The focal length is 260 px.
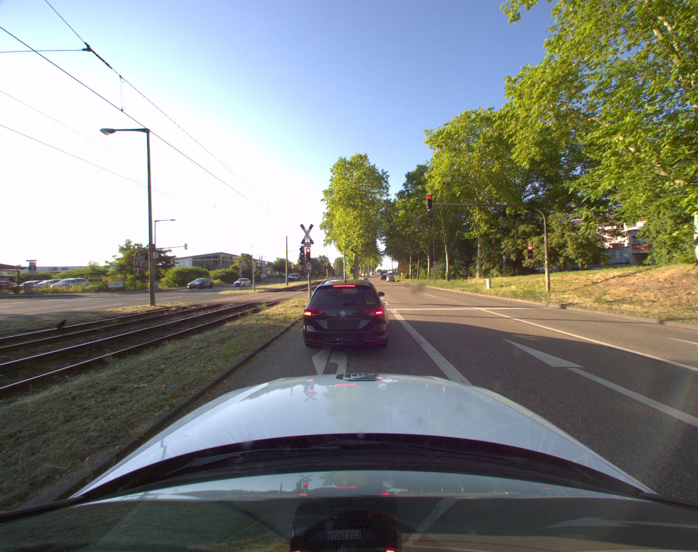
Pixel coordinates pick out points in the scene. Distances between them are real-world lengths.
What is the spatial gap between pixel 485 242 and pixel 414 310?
25012 millimetres

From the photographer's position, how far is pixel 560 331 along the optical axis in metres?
6.84

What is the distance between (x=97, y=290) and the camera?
32.2 metres

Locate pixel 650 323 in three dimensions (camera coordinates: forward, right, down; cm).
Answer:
(774, 879, 143)

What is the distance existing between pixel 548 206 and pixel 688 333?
2590 cm

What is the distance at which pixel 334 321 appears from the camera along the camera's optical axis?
16.1 feet

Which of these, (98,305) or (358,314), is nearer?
(358,314)

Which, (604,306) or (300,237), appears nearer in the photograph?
(604,306)

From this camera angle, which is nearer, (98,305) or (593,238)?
(98,305)

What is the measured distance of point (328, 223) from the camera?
58.5m

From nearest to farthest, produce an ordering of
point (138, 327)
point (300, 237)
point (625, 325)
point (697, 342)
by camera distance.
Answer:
point (697, 342)
point (625, 325)
point (138, 327)
point (300, 237)

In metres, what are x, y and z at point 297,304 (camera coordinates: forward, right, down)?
(12.74, -2.75, 1.44)

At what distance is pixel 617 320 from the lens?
27.5 ft

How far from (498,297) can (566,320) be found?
9.18 metres

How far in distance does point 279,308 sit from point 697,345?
38.9 feet

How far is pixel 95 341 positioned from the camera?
22.7 feet

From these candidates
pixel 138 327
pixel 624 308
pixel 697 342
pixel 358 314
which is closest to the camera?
pixel 358 314

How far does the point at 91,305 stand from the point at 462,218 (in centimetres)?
4994

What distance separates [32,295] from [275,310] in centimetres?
3599

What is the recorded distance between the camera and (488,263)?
122 ft

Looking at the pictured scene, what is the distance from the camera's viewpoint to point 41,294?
2948cm

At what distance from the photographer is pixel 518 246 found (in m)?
27.4

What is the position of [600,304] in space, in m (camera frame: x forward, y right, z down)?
(10.51, 9.93, 1.20)
